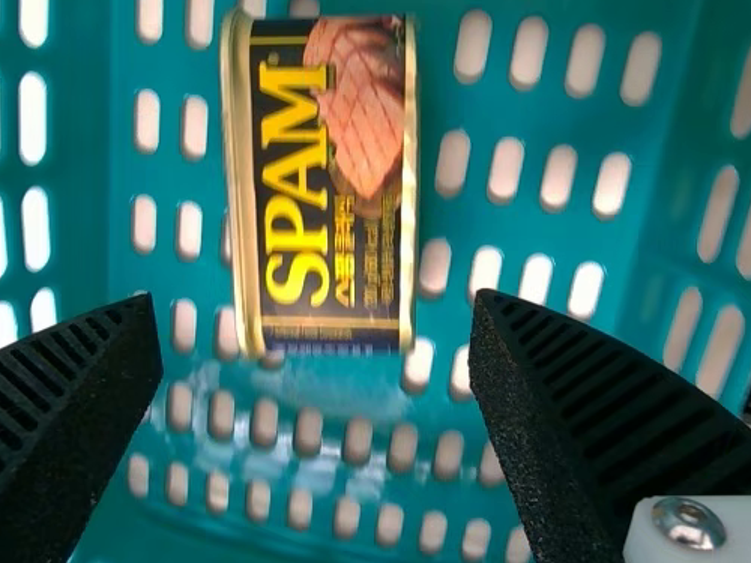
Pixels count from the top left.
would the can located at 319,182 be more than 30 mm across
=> Yes
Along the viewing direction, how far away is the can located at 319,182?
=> Approx. 15.4 cm
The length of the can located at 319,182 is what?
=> Approx. 8.8 cm
